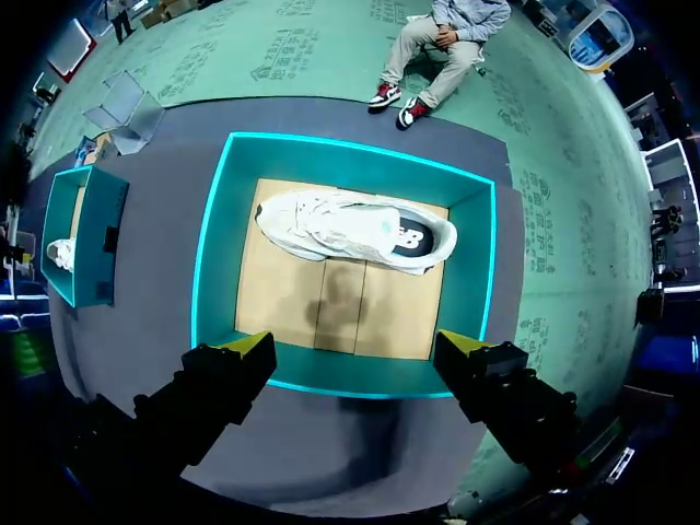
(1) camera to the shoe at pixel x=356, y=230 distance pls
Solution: Roughly 296 mm from the viewpoint.
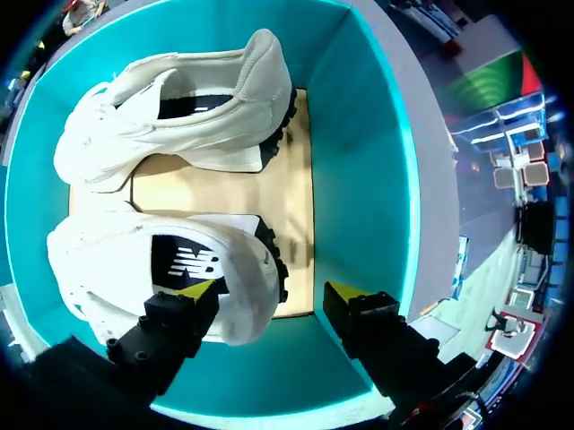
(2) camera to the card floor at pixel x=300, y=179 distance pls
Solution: Roughly 199 mm from the viewpoint.
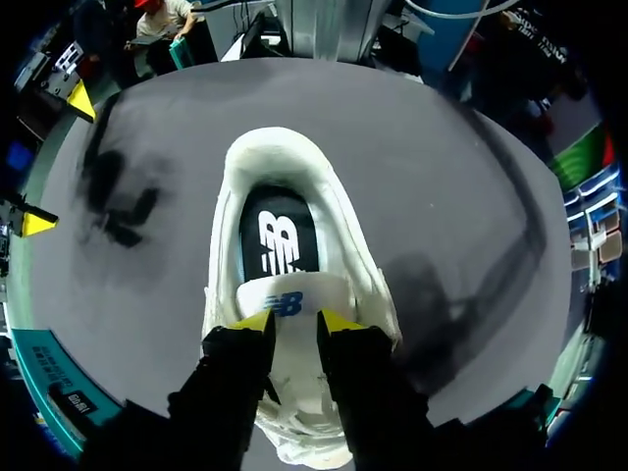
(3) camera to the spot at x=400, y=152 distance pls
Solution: Roughly 225 mm from the viewpoint.
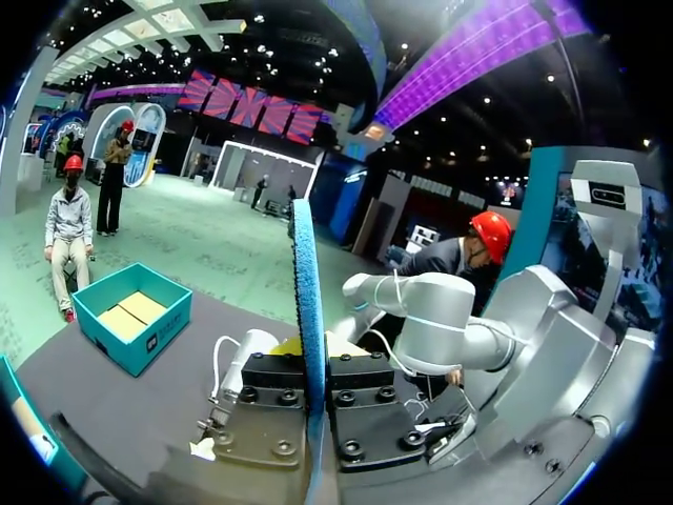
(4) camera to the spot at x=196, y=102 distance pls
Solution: Roughly 5067 mm from the viewpoint.
